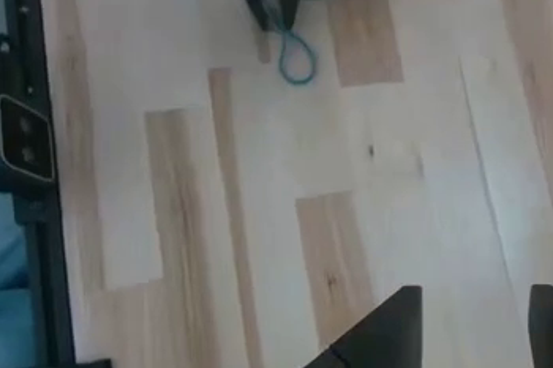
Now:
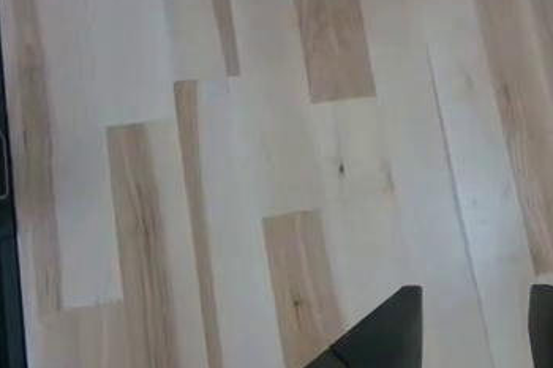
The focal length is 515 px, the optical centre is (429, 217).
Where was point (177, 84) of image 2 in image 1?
[211, 71]
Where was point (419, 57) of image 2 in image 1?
[445, 41]
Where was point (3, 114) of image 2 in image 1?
[48, 101]
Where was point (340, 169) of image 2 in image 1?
[370, 152]
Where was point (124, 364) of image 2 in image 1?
[165, 341]
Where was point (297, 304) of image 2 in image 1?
[331, 282]
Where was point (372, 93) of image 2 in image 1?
[399, 78]
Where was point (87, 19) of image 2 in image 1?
[124, 10]
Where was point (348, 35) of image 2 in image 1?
[375, 21]
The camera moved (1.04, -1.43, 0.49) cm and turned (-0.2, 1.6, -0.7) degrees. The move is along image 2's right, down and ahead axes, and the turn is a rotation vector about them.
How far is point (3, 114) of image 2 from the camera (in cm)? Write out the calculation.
Same point in image 1: (48, 101)
Lens distortion: too large to triangulate
Depth by eye ≈ 31.6 cm
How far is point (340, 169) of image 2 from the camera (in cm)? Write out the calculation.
Same point in image 1: (370, 152)
Lens distortion: small
Corrected for the turn = (370, 152) rotated by (0.2, -1.6, 0.7) degrees = (356, 149)
Parallax in y = 149 - 169 = -20 px
Pixels from centre = 149 - 217 = -68 px
Depth = (focal length × move down - pixels from centre × move ahead) / parallax = (515 × (-1.43) - (-68) × 0.49) / (-20) = (-736.45 - (-33.32)) / (-20) = -703.13 / (-20) = 35.2 cm
